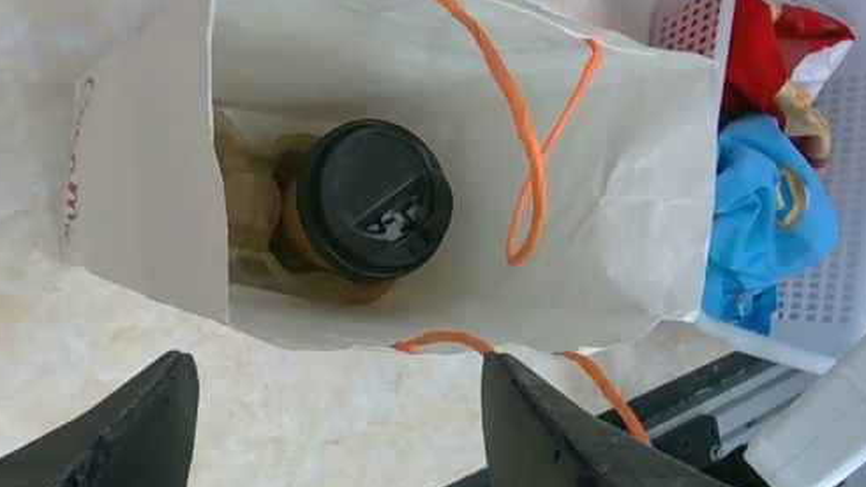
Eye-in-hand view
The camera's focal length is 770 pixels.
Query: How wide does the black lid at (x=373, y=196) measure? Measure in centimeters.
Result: I'd estimate 8.4 cm.
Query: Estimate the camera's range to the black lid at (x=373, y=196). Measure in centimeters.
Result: Depth: 40.8 cm.
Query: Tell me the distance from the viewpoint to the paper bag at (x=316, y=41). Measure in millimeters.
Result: 340 mm from the camera.
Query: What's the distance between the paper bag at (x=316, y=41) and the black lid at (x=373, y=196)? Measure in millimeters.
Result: Approximately 97 mm.
